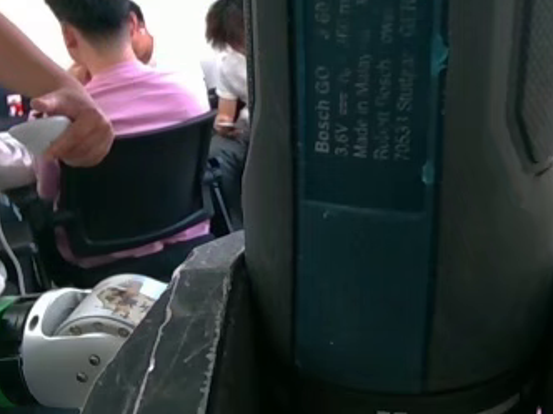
Is distance camera to the spot at pixel (373, 368) smaller than 0.042m? Reply YES or NO.
NO

Tell me the distance between the spot at pixel (500, 391) and the spot at pixel (463, 396). Use metres.
0.005m

From where this photo was taken, how far away is the spot at pixel (500, 391) in metres?
0.073m

Based on this photo, what's the distance between the spot at pixel (413, 102) and the spot at pixel (292, 248) in metres?
0.021m

How long would a straight line from the spot at pixel (274, 98) to the spot at pixel (373, 368) be in metres?
0.031m

how far away is the spot at pixel (292, 248) from the camera in this shot
Use metres.
0.070m

